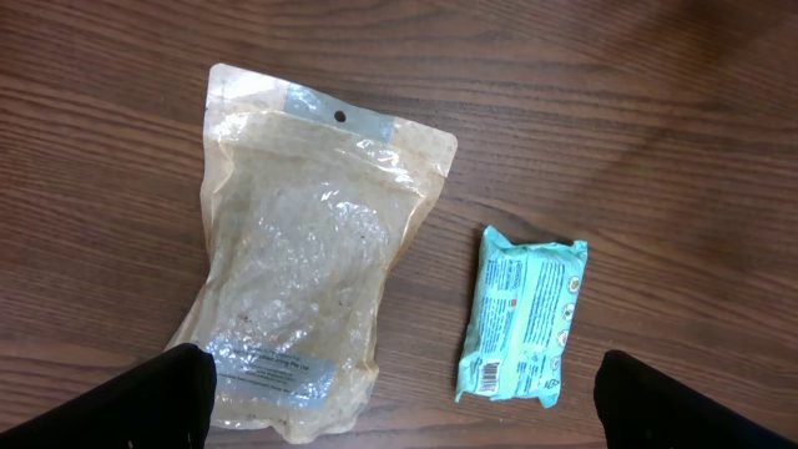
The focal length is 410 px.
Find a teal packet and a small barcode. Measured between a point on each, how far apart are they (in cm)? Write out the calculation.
Teal packet: at (530, 273), depth ≈ 27.5 cm
Small barcode: at (489, 381), depth ≈ 28.8 cm
Difference in the image plane ≈ 8.2 cm
Depth difference = 28.8 − 27.5 = 1.3 cm
Straight-line distance = √(difference in the image plane² + depth difference²) = √(8.2² + 1.3²) = 8.3 cm
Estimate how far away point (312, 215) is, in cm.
24.6
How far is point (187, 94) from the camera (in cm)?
26.3
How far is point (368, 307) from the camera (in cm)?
25.6
